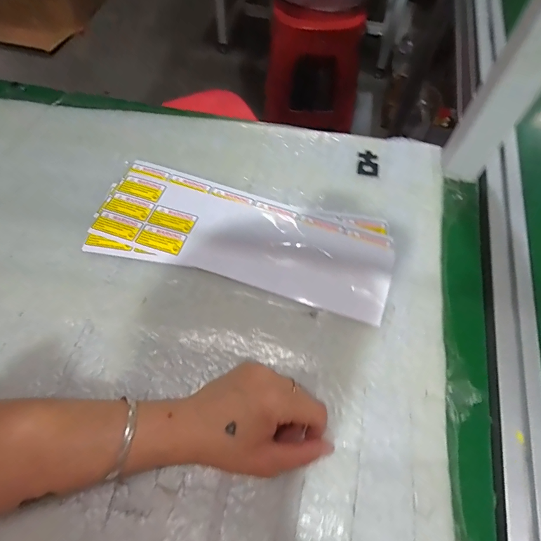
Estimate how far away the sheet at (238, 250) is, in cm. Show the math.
Opposite edges: (103, 202), (392, 278)
Physical size ≈ 31.3 cm
Size in the image = √((392 − 103)² + (278 − 202)²) = 299 px
Focal length ≈ 370 px
Distance = focal length × physical size ÷ size in the image = 370 × 31.3 ÷ 299 = 38.7 cm
